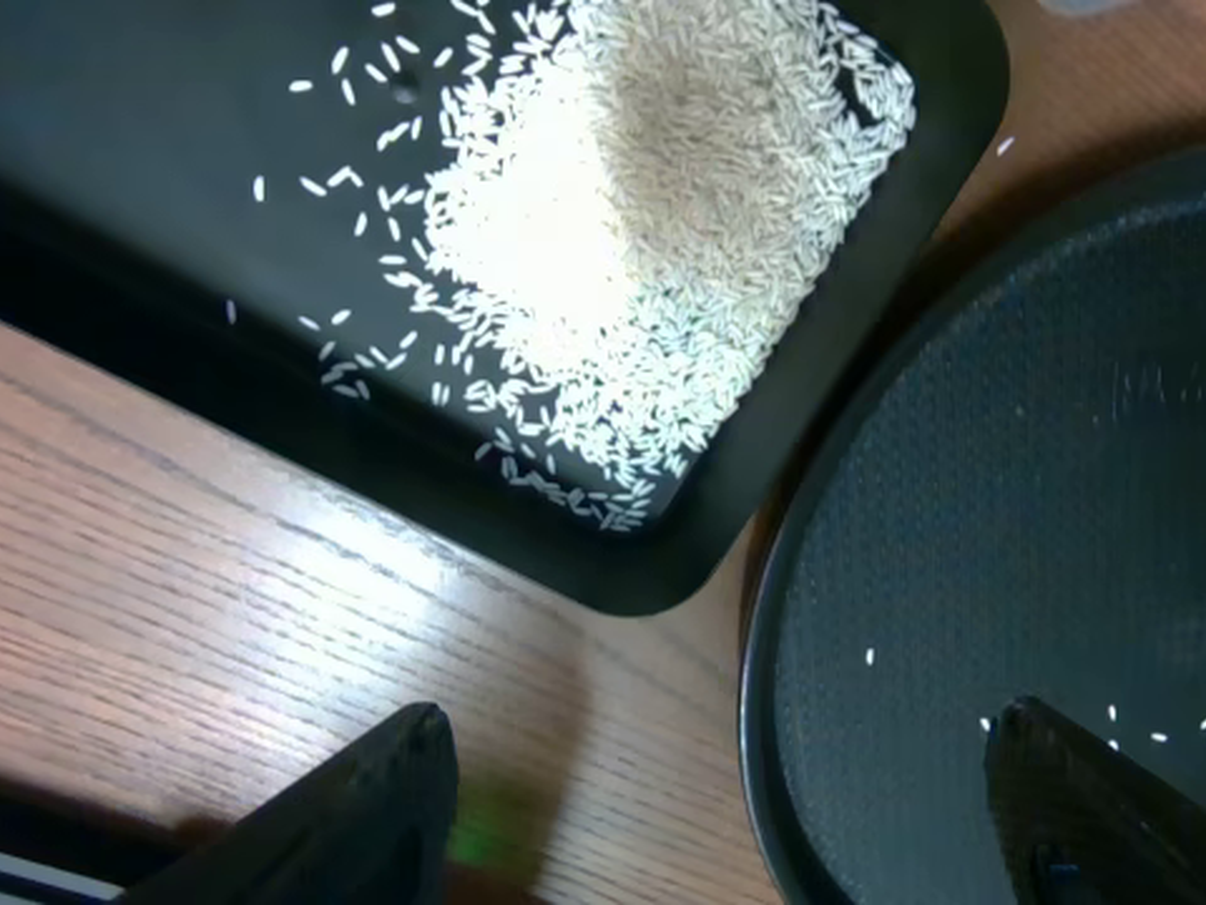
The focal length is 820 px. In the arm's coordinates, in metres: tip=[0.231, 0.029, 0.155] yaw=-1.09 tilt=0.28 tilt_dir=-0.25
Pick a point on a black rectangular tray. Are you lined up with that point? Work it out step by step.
Black rectangular tray: pixel (106, 111)
Going straight down, the gripper lands at: (621, 433)
Offset right in the picture ≈ -0.130 m
Offset up in the picture ≈ 0.088 m
Picture right, in the arm's axes = (cos(yaw), sin(yaw)) = (cos(-1.09), sin(-1.09)) = (0.462, -0.887)
Picture up, in the arm's axes = (-sin(yaw), cos(yaw)) = (0.887, 0.462)
Move = offset right × picture right + offset up × picture up = -0.130 × (0.462, -0.887) + 0.088 × (0.887, 0.462) = (0.018, 0.156) m
Target = tip + move = (0.231, 0.029) + (0.018, 0.156) = (0.249, 0.185) m
Length of the move = √(0.018² + 0.156²) = 0.157 m
Lined up (within 0.02 m)? 0.157 ≥ 0.02, so no
